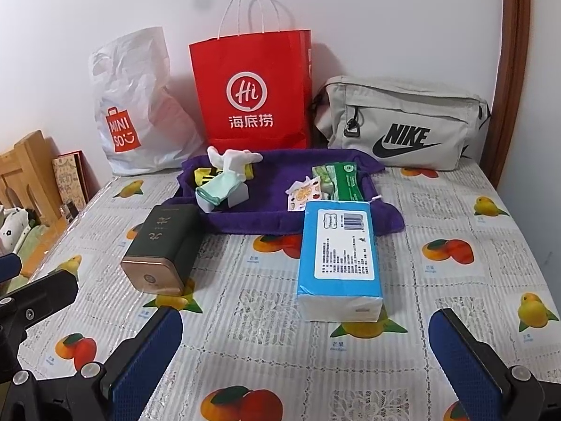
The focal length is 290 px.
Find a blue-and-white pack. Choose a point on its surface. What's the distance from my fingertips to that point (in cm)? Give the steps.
Where the fingertips would meet: at (308, 305), depth ≈ 12.9 cm
Blue-and-white pack: at (337, 276), depth ≈ 30.1 cm
Forward = object depth − fingertip depth = 30.1 − 12.9 = 17.2 cm
Right of the fingertips ≈ 3.2 cm
Down from the fingertips ≈ 1.7 cm
Total distance = √(forward² + right² + down²) = √(17.2² + 3.2² + 1.7²) = 17.6 cm
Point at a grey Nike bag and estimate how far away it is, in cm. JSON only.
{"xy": [403, 122], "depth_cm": 52.5}
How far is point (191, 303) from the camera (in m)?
0.34
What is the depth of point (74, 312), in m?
0.32
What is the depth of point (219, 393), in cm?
25.5
